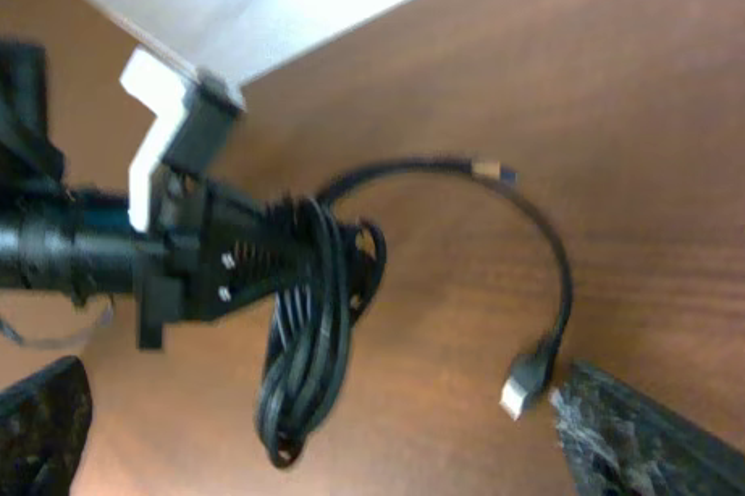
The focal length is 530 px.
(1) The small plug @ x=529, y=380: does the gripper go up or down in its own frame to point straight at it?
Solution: Shift down.
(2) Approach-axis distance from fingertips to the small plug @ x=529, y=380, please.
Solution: The small plug @ x=529, y=380 is 0.165 meters ahead.
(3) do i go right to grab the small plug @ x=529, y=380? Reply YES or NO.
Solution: YES
